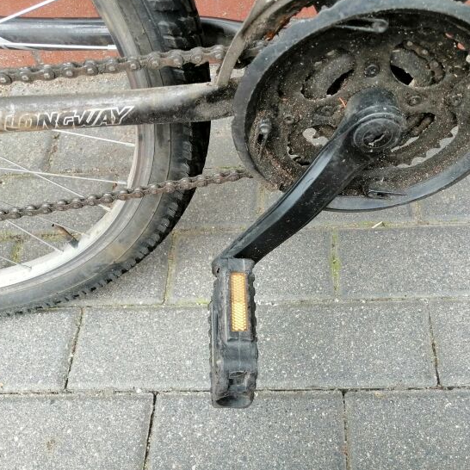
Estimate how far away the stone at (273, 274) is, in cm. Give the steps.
Endpoints: (174, 267), (329, 266)
Physical size ≈ 19.7 cm
Size in the image = √((329 - 174)² + (267 - 266)²) = 155 px
Focal length ≈ 500 px
Distance from the camera = focal length · physical size / size in the image = 500 · 19.7 / 155 = 63.5 cm
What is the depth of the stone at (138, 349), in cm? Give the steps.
Endpoints: (75, 350), (208, 350)
Physical size ≈ 15.6 cm
Size in the image = 208 - 75 = 133 px
Distance from the camera = focal length · physical size / size in the image = 500 · 15.6 / 133 = 58.6 cm
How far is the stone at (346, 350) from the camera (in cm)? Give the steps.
Endpoints: (259, 348), (430, 342)
Physical size ≈ 19.8 cm
Size in the image = √((430 - 259)² + (348 - 342)²) = 171 px
Distance from the camera = focal length · physical size / size in the image = 500 · 19.8 / 171 = 57.9 cm
